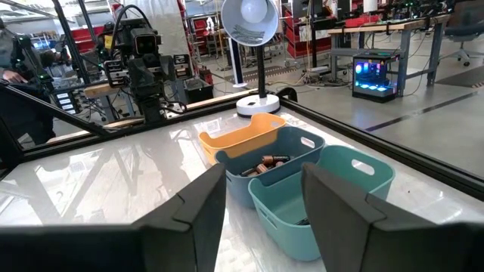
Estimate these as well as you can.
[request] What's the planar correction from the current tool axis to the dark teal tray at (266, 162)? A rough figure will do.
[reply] The gripper should go 0.03 m to the right and 0.13 m down.
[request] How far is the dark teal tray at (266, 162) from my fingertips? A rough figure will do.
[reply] 0.31 m, roughly.
